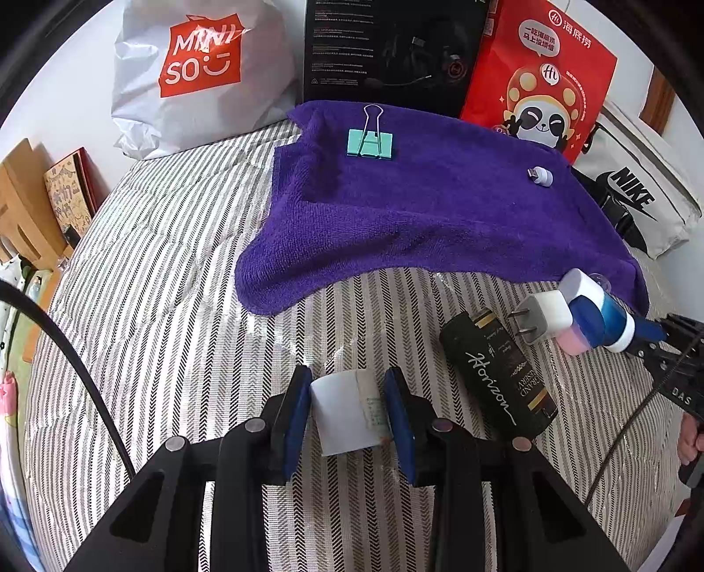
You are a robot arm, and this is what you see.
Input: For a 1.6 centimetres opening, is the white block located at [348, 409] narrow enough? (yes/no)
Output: No
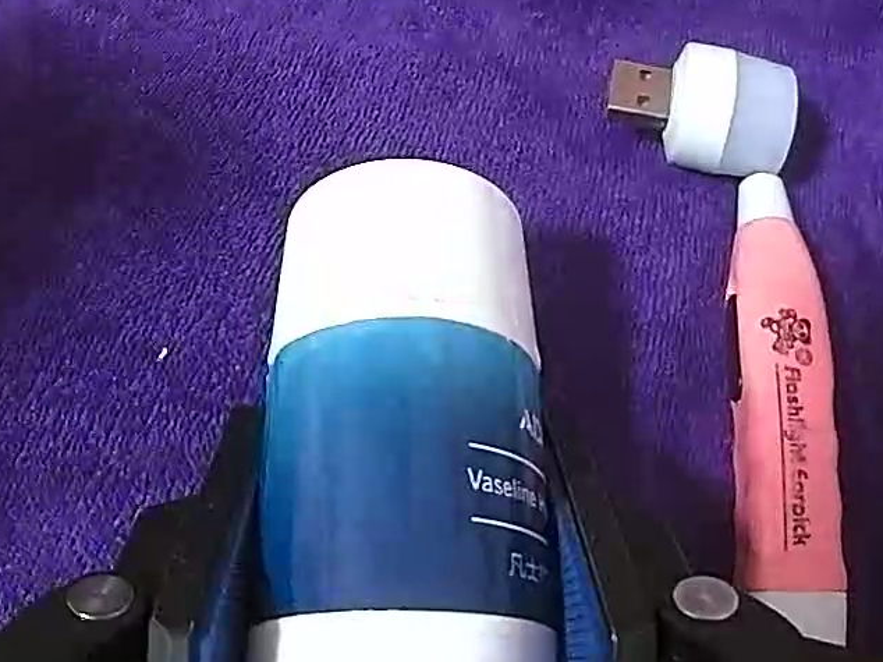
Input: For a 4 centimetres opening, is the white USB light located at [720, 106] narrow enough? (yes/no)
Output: Yes
